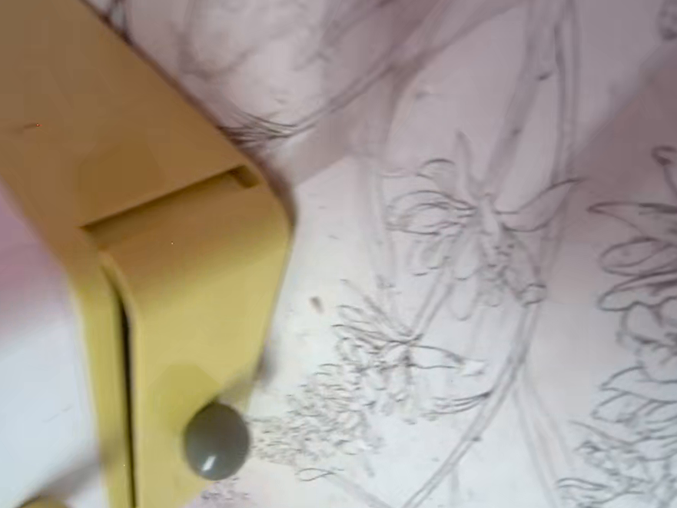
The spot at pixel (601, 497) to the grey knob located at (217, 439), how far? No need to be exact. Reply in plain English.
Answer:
About 5 inches apart.
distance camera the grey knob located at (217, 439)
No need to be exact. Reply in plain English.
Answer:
Around 8 inches.
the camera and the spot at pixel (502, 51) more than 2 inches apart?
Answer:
Yes
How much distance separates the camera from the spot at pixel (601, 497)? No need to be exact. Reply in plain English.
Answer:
Depth: 5 inches.
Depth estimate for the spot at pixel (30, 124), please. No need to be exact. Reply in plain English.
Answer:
Depth: 6 inches.
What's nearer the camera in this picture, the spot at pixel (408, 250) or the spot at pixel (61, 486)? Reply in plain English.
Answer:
The spot at pixel (408, 250) is nearer.
